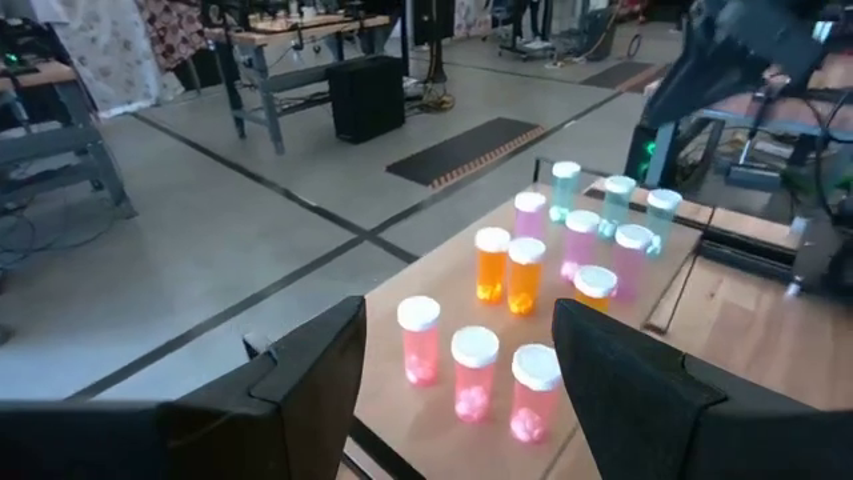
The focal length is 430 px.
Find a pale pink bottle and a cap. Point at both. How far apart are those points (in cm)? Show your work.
Pale pink bottle: pixel (537, 378), depth: about 22.3 cm
Cap: pixel (419, 308), depth: about 26.8 cm
Offset in the image plane: about 6.9 cm
Depth offset = 26.8 - 22.3 = 4.5 cm
Distance = sqrt(offset in the image plane^2 + depth offset^2) = sqrt(6.9^2 + 4.5^2) = 8.2 cm
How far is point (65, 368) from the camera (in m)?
1.563
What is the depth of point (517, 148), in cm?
319.1
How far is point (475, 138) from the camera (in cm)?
339.9
